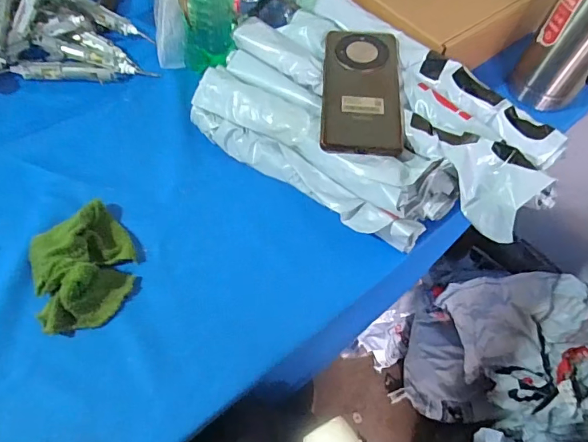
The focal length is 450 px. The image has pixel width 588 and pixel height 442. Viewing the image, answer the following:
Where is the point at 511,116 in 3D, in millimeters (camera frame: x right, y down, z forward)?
(206, -99, 436)

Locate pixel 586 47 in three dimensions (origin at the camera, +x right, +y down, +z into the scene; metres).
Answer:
(0.317, -0.188, 0.501)

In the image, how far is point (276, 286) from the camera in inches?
16.05

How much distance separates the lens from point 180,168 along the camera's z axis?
1.527 feet

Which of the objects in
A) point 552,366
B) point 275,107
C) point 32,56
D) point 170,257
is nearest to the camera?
point 170,257

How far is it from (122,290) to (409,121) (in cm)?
30.9

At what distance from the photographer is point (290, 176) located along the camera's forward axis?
0.454m

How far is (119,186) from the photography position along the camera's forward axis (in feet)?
1.457

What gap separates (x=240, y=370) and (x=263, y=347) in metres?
0.026

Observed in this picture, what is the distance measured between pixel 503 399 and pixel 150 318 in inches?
28.44

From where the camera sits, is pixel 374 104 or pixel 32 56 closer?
pixel 374 104

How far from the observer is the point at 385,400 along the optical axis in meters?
0.984

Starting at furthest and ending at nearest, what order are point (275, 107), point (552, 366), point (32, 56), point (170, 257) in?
point (552, 366)
point (32, 56)
point (275, 107)
point (170, 257)

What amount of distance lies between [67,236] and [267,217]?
0.185 meters

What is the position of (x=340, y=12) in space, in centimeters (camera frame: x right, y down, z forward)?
(5.3, -23.9, 51.7)

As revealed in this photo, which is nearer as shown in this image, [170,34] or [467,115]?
[467,115]

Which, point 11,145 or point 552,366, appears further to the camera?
point 552,366

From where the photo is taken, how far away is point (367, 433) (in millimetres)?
944

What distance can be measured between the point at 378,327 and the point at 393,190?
0.631 metres

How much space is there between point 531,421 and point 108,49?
0.932m

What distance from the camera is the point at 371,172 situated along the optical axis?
0.406m

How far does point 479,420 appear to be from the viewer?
90.9cm

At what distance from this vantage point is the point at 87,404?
0.336 metres
